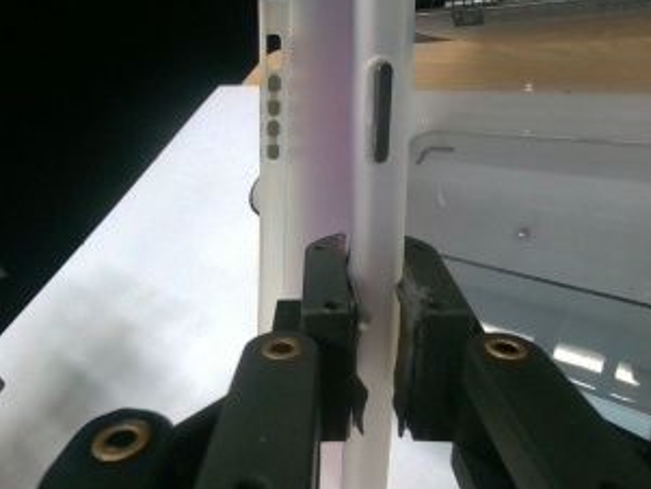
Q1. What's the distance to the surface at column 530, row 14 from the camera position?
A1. 26.6 cm

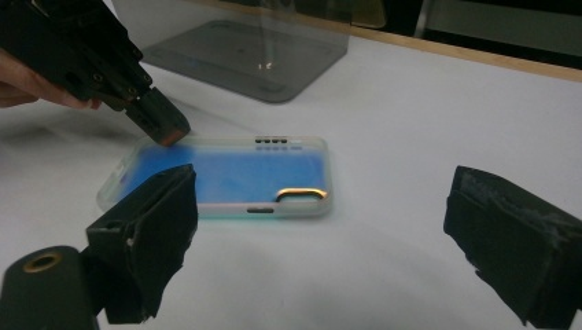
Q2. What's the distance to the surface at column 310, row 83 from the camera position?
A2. 30.8 cm

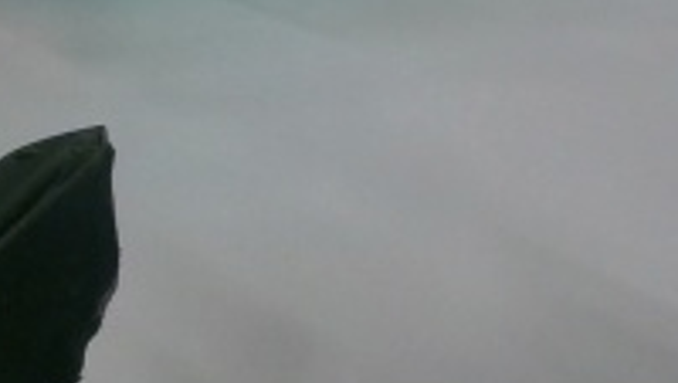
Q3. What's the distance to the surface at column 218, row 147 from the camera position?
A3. 20.2 cm

